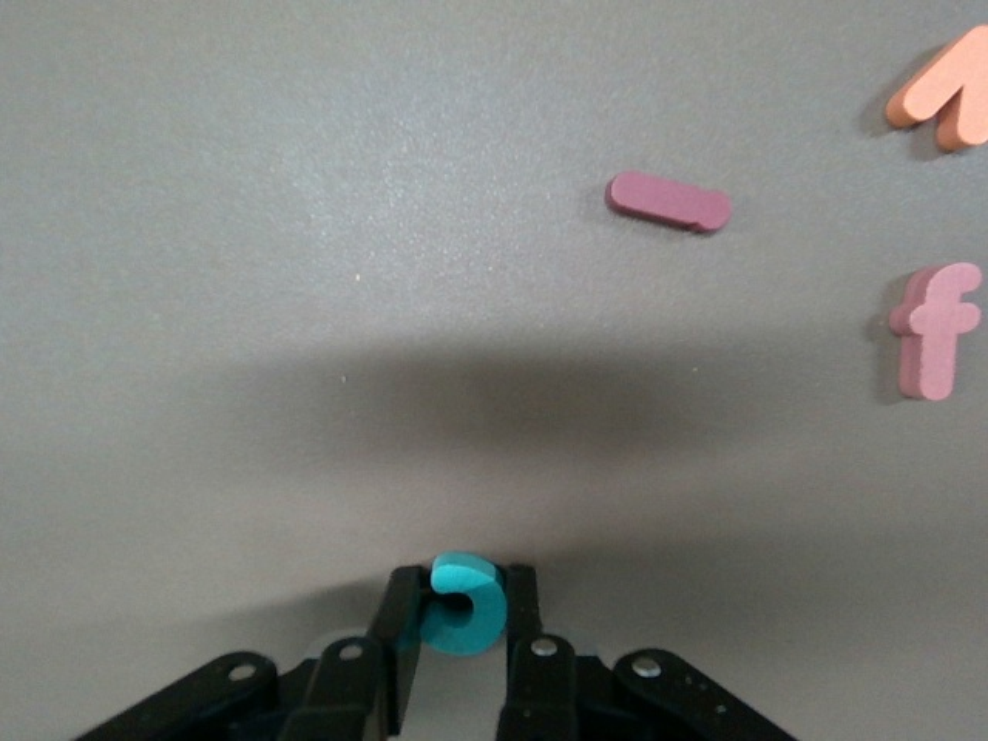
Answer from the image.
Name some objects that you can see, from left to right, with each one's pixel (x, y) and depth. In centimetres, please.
1. dark pink bar: [633, 193], 13.7 cm
2. pink letter f: [931, 315], 14.1 cm

